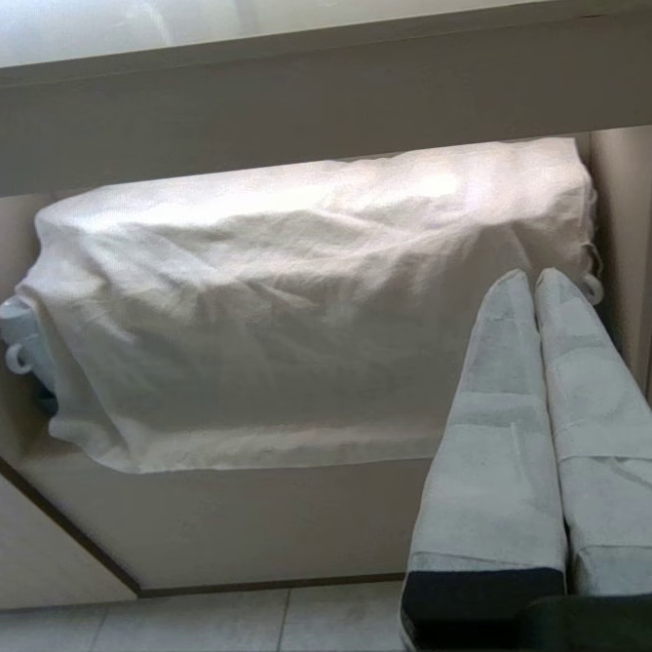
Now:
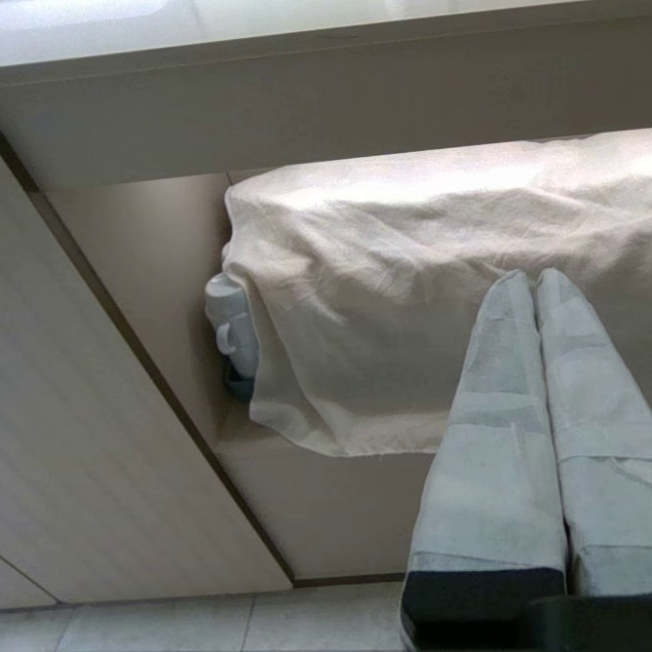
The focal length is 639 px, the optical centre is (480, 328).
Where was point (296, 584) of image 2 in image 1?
[142, 594]
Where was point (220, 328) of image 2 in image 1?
[10, 349]
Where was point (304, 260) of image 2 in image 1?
[97, 282]
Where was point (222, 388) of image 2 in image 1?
[31, 405]
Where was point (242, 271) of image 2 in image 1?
[32, 293]
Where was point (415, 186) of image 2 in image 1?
[209, 208]
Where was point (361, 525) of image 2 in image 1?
[186, 538]
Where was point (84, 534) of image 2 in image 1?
out of view
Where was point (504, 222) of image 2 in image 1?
[287, 243]
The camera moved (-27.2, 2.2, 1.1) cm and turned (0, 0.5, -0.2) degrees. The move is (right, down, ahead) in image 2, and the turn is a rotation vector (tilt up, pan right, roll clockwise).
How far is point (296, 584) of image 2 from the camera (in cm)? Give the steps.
In image 1: (142, 594)
Lens distortion: small
Corrected for the turn = (142, 594) rotated by (0, -0.5, 0.2) degrees = (134, 594)
Disparity in x = 134 − 296 = -162 px
Pixels from centre = 134 − 480 = -346 px
Depth = (focal length × move right − pixels from centre × move ahead) / disparity = (639 × (-27.2) − (-346) × 1.1) / (-162) = (-17380.8 − (-380.6)) / (-162) = -17000.2 / (-162) = 104.9 cm
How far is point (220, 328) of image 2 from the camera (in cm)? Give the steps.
In image 1: (10, 349)
Lens distortion: small
Corrected for the turn = (10, 349) rotated by (0, -0.5, 0.2) degrees = (1, 347)
Disparity in x = 1 − 220 = -219 px
Pixels from centre = 1 − 480 = -479 px
Depth = (focal length × move right − pixels from centre × move ahead) / disparity = (639 × (-27.2) − (-479) × 1.1) / (-219) = (-17380.8 − (-526.9)) / (-219) = -16853.9 / (-219) = 77.0 cm
